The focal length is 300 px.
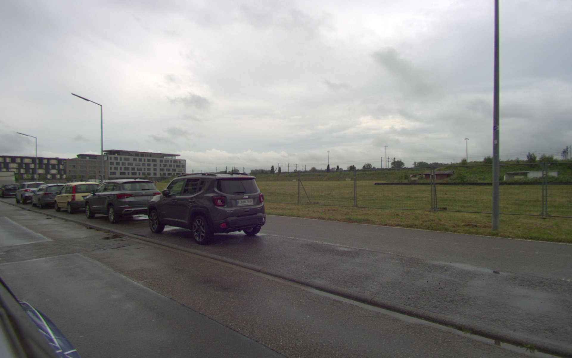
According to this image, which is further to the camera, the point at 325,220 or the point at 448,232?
the point at 325,220

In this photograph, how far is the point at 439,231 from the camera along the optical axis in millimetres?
7945

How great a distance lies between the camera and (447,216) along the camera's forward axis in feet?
32.9

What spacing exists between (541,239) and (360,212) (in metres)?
6.18

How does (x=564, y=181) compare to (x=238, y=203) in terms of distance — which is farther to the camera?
(x=564, y=181)

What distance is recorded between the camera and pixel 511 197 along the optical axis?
17.0m

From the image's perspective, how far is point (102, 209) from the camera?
37.5ft

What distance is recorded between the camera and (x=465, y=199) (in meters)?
17.1

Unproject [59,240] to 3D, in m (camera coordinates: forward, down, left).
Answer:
(8.23, 1.67, 6.15)

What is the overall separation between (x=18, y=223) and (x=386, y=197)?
64.8 ft

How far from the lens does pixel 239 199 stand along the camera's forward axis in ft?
23.2

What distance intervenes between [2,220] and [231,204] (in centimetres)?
1280

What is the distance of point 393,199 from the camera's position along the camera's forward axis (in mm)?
19343

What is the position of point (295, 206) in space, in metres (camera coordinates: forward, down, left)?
(15.69, 1.44, -0.72)

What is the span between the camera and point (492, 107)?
7.76 meters

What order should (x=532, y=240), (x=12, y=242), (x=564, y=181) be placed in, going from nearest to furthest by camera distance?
(x=532, y=240) < (x=12, y=242) < (x=564, y=181)

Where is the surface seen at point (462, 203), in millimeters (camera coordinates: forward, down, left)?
(15764, 1283, -9590)

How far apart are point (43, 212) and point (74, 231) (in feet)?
33.2

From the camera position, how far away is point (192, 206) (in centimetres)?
720

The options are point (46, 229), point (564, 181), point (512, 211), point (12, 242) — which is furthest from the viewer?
point (564, 181)

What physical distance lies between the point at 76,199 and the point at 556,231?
60.0 ft

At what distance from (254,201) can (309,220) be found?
352cm

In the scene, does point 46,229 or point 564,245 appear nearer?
point 564,245
